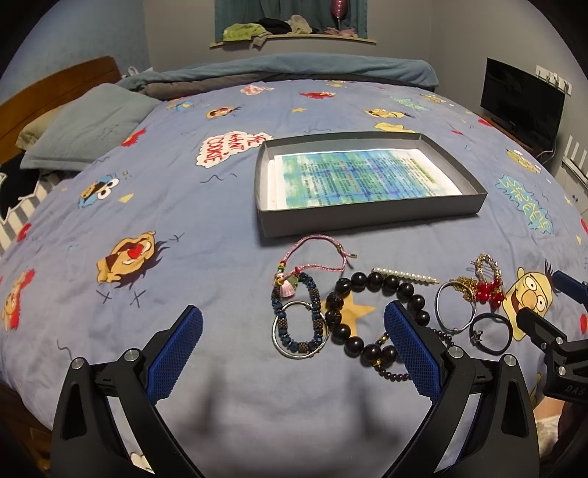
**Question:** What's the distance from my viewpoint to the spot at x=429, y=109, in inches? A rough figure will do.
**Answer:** I'd estimate 23 inches.

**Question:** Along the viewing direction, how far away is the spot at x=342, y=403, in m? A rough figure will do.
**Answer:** Looks like 0.13 metres.

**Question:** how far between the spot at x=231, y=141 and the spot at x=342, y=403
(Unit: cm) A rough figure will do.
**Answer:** The distance is about 46 centimetres.

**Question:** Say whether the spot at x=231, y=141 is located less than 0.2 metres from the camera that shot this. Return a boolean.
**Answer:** False

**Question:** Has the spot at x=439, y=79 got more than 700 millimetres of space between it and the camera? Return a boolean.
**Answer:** True

